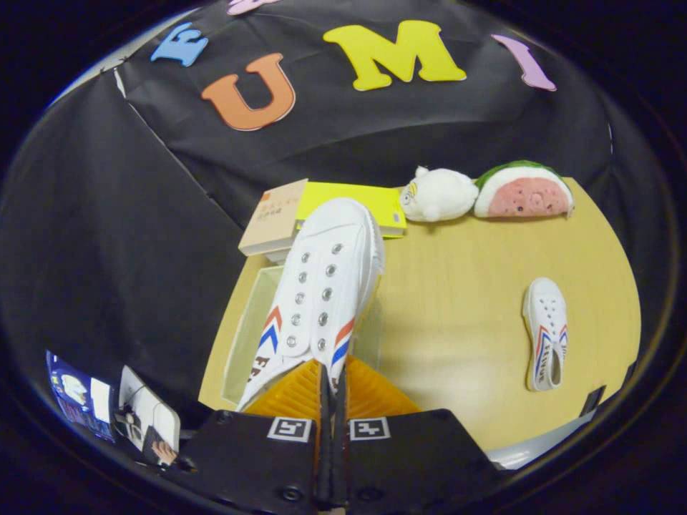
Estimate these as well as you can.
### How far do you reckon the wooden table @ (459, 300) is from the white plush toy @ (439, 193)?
Approximately 0.274m.

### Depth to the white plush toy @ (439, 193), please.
0.476m from the camera.

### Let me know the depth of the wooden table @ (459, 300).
I'd say 0.398m.

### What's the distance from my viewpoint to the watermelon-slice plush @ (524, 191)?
About 0.385m.

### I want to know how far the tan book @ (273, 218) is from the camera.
The camera is 0.554m from the tan book @ (273, 218).

